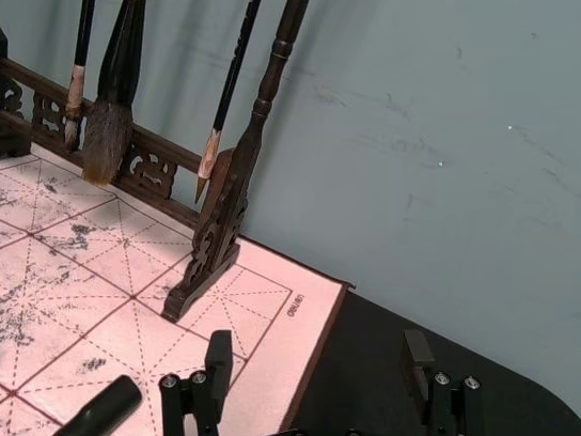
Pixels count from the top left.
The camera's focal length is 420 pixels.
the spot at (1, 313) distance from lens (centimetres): 26.4
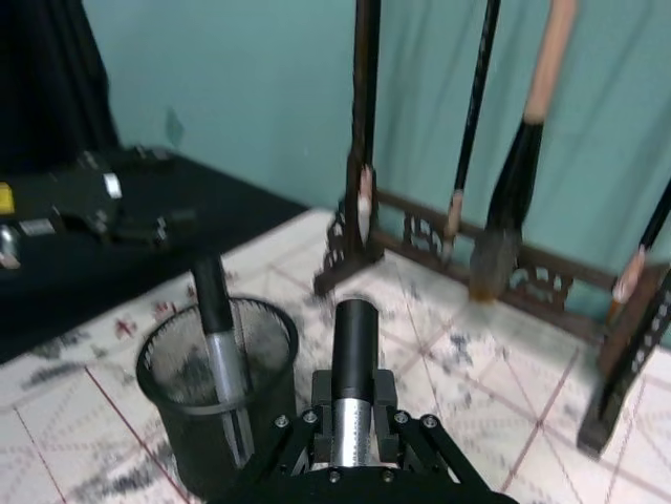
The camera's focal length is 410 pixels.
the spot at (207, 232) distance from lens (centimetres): 51.8
